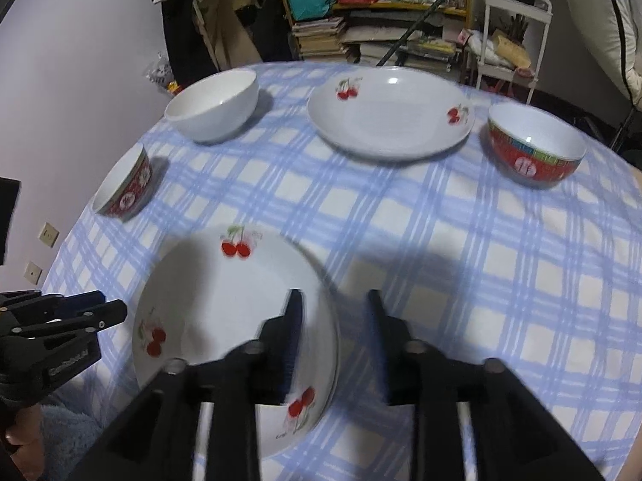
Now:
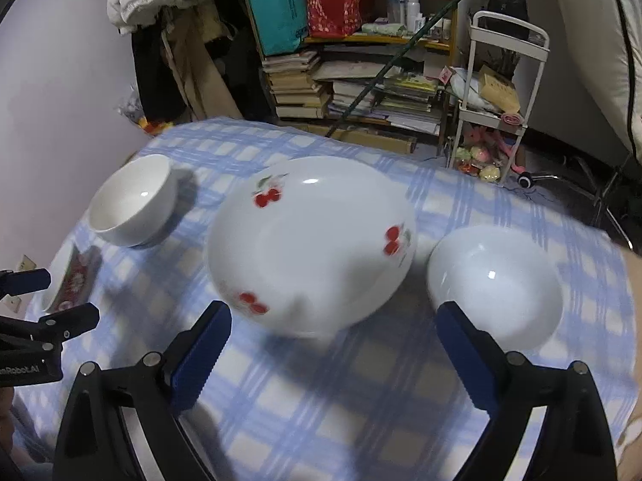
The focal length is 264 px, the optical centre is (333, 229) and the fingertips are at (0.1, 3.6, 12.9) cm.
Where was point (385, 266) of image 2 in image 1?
[452, 130]
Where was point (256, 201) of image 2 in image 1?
[338, 96]
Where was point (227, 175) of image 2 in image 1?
[301, 87]
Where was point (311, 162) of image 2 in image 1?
[380, 71]
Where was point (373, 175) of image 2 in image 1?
[433, 79]
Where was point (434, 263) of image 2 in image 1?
[488, 129]
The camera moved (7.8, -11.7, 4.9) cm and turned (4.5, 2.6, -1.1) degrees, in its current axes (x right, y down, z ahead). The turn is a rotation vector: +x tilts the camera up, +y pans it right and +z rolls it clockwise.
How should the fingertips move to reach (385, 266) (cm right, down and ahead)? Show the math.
Match in image 1: (452, 130)
Lens distortion: too large to triangulate
Depth ≈ 21.6 cm
Right of the camera = (x − centre x) × depth / focal length = (385 − 333) × 21.6 / 264 = 4.3 cm
Down from the camera = (y − centre y) × depth / focal length = (266 − 229) × 21.6 / 264 = 3.0 cm
Offset = (right, down, depth) − fingertips = (4.3, 3.0, 21.6) − (0.1, 3.6, 12.9) = (4.2, -0.6, 8.7) cm
Would the fingertips close on that exact spot? no
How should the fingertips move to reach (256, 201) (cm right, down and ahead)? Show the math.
Match in image 1: (338, 96)
Lens distortion: too large to triangulate
Depth ≈ 27.1 cm
Right of the camera ≈ -8.2 cm
Down from the camera ≈ -3.0 cm
Offset = (right, down, depth) − fingertips = (-8.2, -3.0, 27.1) − (0.1, 3.6, 12.9) = (-8.3, -6.6, 14.2) cm
Would the fingertips close on that exact spot? no
